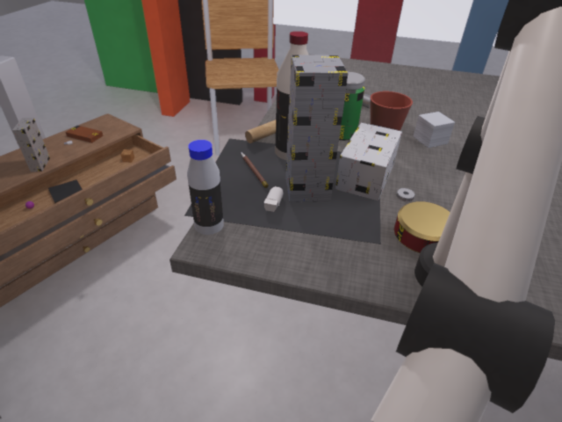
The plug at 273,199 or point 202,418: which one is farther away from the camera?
point 202,418

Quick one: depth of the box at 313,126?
55.6 centimeters

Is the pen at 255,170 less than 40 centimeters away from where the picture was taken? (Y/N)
N

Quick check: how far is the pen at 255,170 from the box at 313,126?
17.2 centimeters

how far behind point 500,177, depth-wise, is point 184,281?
146.4 centimeters

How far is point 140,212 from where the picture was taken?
195.8 centimeters

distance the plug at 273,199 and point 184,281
118.8 centimeters

